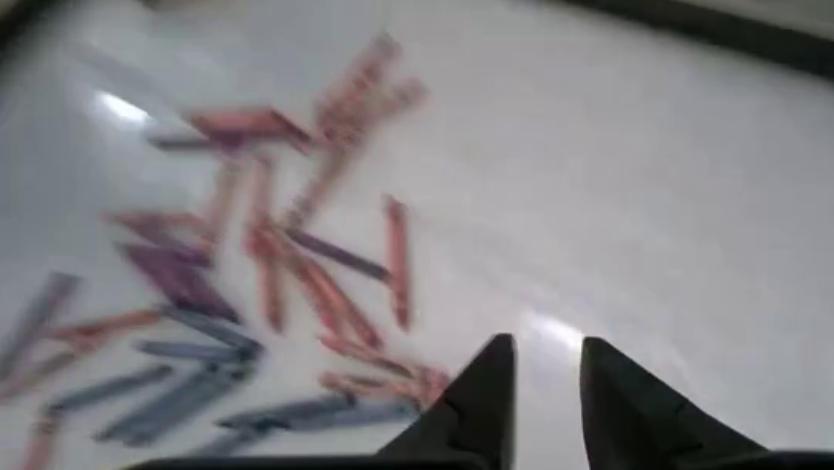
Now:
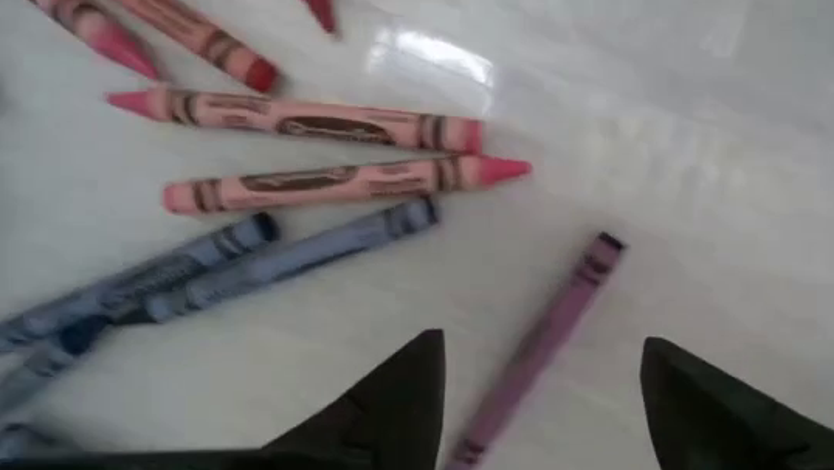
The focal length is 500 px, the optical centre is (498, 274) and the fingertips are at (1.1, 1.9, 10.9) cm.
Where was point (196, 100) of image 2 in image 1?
[349, 346]
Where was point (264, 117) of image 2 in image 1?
[370, 356]
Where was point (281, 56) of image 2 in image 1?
[383, 334]
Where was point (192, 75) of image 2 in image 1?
[351, 336]
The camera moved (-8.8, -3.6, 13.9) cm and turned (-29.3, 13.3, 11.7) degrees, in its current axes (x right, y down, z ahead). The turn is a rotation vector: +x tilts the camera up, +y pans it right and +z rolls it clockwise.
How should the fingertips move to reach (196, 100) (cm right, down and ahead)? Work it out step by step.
In image 1: (349, 346)
Lens distortion: small, but the parallax is too slight for a reliable depth
Depth ≈ 12.2 cm
Right of the camera = (x - centre x) × depth / focal length = (196 - 498) × 12.2 / 500 = -7.4 cm
Down from the camera = (y - centre y) × depth / focal length = (100 - 274) × 12.2 / 500 = -4.2 cm
Offset = (right, down, depth) - fingertips = (-7.4, -4.2, 12.2) - (1.1, 1.9, 10.9) = (-8.5, -6.1, 1.3) cm
Between the fingers? no
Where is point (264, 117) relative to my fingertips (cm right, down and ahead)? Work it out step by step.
In image 1: (370, 356)
Lens distortion: small
Corrected for the turn = (370, 356) rotated by (29.3, -13.3, -11.7) degrees = (221, 130)
Disparity in x = 221 - 264 = -43 px
Pixels from centre = 221 - 498 = -277 px
Depth = (focal length × move right - pixels from centre × move ahead) / disparity = (500 × (-8.8) - (-277) × 13.9) / (-43) = (-4400 - (-3850.3)) / (-43) = -549.7 / (-43) = 12.8 cm
Right of the camera = (x - centre x) × depth / focal length = (264 - 498) × 12.8 / 500 = -6.0 cm
Down from the camera = (y - centre y) × depth / focal length = (117 - 274) × 12.8 / 500 = -4.0 cm
Offset = (right, down, depth) - fingertips = (-6.0, -4.0, 12.8) - (1.1, 1.9, 10.9) = (-7.1, -5.9, 1.9) cm
Between the fingers? no
